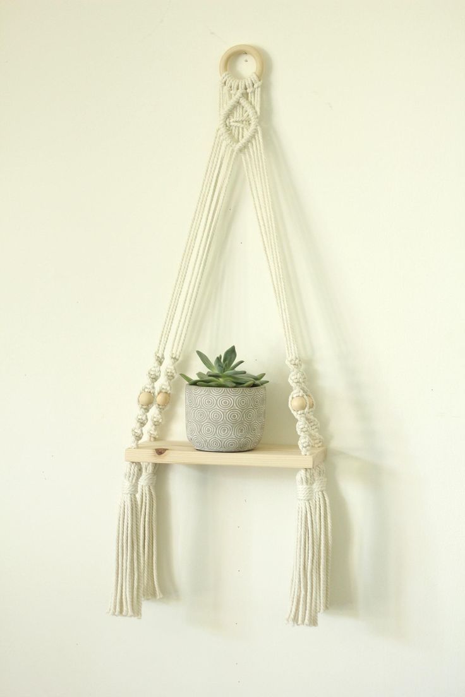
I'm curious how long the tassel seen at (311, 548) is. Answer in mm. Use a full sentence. The true length of the tassel seen at (311, 548), not its pixel size, is 203 millimeters.
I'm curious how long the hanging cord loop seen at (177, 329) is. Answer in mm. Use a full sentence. The true length of the hanging cord loop seen at (177, 329), not its pixel size, is 758 millimeters.
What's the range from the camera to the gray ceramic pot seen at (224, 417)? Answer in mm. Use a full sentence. From the lens, the gray ceramic pot seen at (224, 417) is about 1298 millimeters away.
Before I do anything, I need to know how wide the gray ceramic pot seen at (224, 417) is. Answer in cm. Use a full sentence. A gripper closing on the gray ceramic pot seen at (224, 417) needs an opening of about 9.9 centimeters.
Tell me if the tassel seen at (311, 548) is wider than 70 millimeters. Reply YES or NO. NO.
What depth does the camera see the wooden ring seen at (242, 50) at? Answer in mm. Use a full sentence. Looking through the camera, the wooden ring seen at (242, 50) is about 1378 millimeters away.
